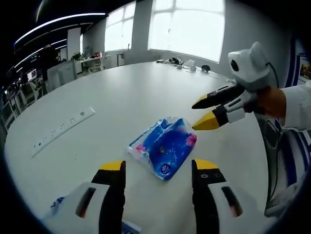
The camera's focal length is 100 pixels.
Where along the depth axis is the white worktop at (136, 93), counting from the camera?
[A] 65 cm
[B] 42 cm
-> [B]
i need the depth for the spot at pixel (158, 39)
[A] 310 cm
[B] 201 cm
-> [B]
Is the distance from the camera to the spot at pixel (123, 86) greater than the distance to the spot at pixel (139, 180)?
[A] No
[B] Yes
-> [B]
